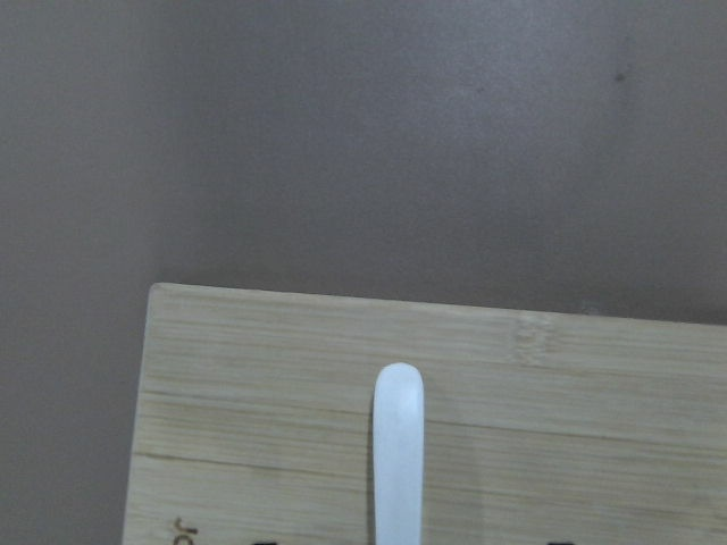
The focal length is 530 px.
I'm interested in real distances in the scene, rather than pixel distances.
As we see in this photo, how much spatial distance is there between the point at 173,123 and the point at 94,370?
0.11 m

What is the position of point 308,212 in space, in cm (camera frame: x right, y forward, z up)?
(-2.3, 21.4, 2.4)

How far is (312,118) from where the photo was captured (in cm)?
21.7

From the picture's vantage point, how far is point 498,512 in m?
0.18

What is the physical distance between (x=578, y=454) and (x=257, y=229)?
5.77 inches

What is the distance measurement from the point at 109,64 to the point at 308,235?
0.12 m

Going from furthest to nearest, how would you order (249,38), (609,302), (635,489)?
(249,38)
(609,302)
(635,489)

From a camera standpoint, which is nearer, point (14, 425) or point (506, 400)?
point (506, 400)

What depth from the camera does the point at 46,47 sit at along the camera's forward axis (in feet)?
0.75

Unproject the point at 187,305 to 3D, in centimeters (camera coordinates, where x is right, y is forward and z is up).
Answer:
(-6.7, 19.8, -1.3)

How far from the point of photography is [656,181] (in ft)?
0.67

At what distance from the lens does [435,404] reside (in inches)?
7.37

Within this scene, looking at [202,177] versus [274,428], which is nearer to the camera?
[274,428]

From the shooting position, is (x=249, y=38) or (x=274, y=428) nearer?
(x=274, y=428)

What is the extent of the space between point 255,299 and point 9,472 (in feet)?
0.42

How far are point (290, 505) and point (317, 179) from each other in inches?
4.90

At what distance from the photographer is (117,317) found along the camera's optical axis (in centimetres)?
21.6

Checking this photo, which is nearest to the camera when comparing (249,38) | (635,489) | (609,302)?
(635,489)

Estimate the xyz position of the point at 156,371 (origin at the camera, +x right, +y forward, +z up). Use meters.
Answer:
(-0.078, 0.196, -0.038)

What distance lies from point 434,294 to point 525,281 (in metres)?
0.04

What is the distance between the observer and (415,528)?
176 millimetres

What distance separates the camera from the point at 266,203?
0.21 metres

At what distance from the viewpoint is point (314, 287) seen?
0.21 metres
